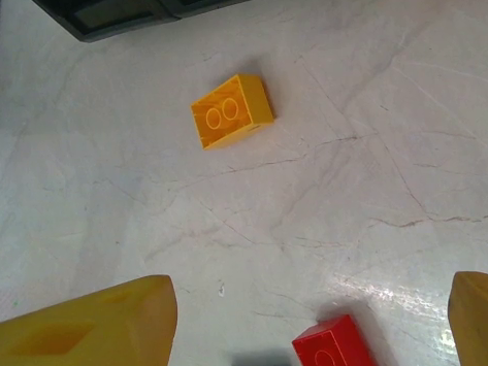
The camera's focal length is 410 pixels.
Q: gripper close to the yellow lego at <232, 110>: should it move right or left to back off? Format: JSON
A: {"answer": "right"}
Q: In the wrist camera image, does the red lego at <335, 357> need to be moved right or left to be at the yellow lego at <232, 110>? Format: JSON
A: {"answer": "left"}
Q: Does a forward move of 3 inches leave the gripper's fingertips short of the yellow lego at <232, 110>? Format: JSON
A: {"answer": true}
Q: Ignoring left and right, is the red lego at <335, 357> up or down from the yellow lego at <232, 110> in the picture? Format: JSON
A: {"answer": "down"}
